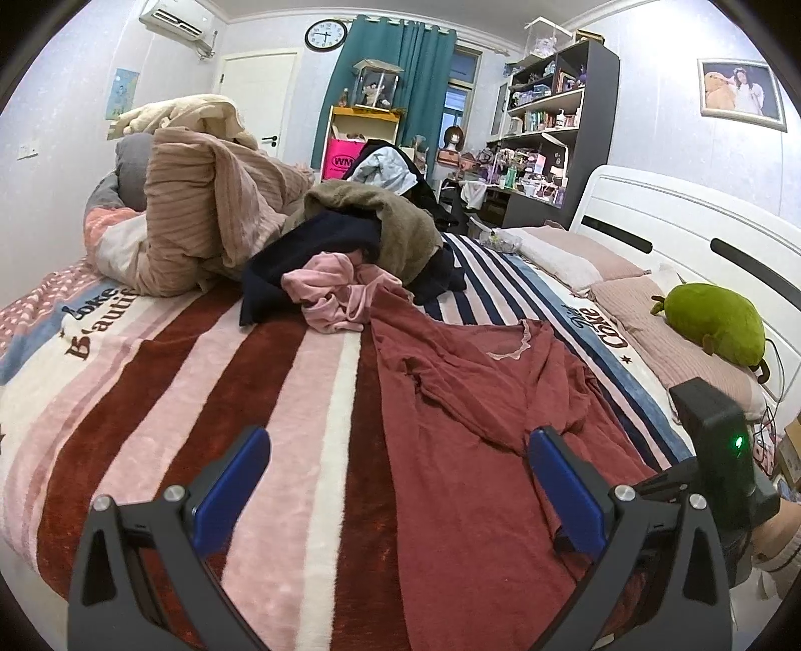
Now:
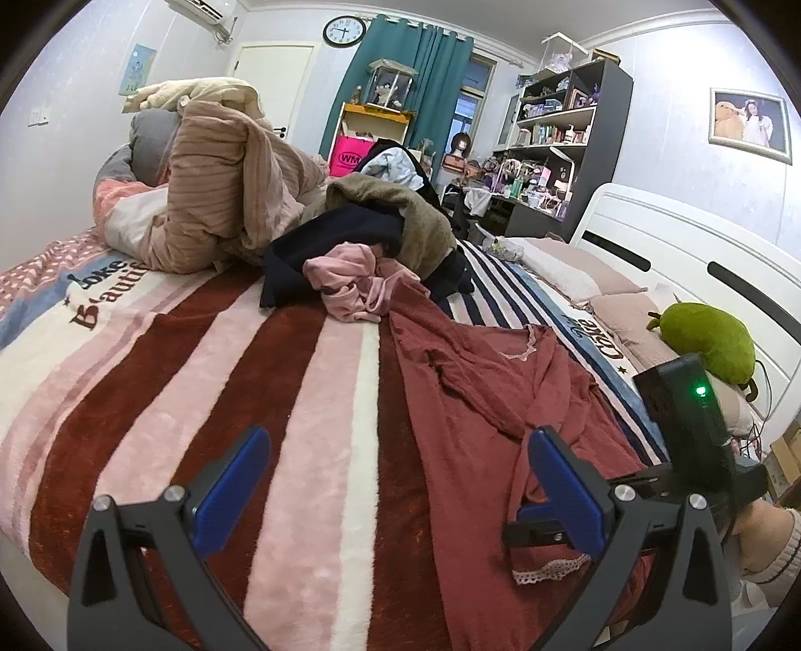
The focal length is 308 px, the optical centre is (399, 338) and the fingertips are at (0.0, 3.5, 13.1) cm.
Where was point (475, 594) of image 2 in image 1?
[441, 615]
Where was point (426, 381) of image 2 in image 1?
[403, 391]
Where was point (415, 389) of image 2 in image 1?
[391, 401]
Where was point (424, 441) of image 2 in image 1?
[395, 456]
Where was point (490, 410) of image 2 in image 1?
[472, 418]
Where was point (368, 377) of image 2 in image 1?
[344, 390]
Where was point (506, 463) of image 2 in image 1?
[487, 475]
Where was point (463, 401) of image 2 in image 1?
[442, 410]
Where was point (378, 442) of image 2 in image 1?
[348, 458]
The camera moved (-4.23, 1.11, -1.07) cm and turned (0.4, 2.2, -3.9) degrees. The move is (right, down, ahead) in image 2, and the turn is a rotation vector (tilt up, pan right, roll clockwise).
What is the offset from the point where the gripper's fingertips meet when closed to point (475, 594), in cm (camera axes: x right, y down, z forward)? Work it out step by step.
In image 1: (441, 615)
Lens distortion: too large to triangulate
Depth by eye ≈ 15.1 cm
Right of the camera ≈ 5.2 cm
Down from the camera ≈ 17.5 cm
From the fingertips = (right, down, depth) − fingertips = (5.2, 17.5, 15.1) − (0.0, 3.5, 13.1) = (5.2, 14.0, 2.0) cm
Would closing now pinch that exact spot? no
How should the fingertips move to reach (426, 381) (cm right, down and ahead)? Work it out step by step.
In image 1: (403, 391)
Lens distortion: small
With the camera's turn undone = (403, 391) rotated by (-0.4, -2.2, 3.9) degrees = (387, 393)
Disparity in x = 387 − 426 = -39 px
Pixels from centre = 387 − 399 = -12 px
Depth = (focal length × move right − pixels from centre × move ahead) / disparity = (308 × (-4.23) − (-12) × (-1.07)) / (-39) = (-1302.84 − 12.84) / (-39) = -1315.68 / (-39) = 33.7 cm
Right of the camera = (x − centre x) × depth / focal length = (426 − 399) × 33.7 / 308 = 3.0 cm
Down from the camera = (y − centre y) × depth / focal length = (381 − 338) × 33.7 / 308 = 4.7 cm
From the fingertips = (right, down, depth) − fingertips = (3.0, 4.7, 33.7) − (0.0, 3.5, 13.1) = (3.0, 1.2, 20.6) cm
Would closing now pinch that exact spot? no
